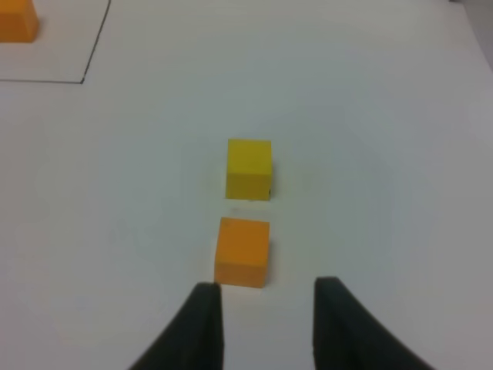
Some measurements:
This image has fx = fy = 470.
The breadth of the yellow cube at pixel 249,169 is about 0.04 meters.
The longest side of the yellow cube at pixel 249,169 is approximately 0.06 meters.
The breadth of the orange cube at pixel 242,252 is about 0.04 meters.
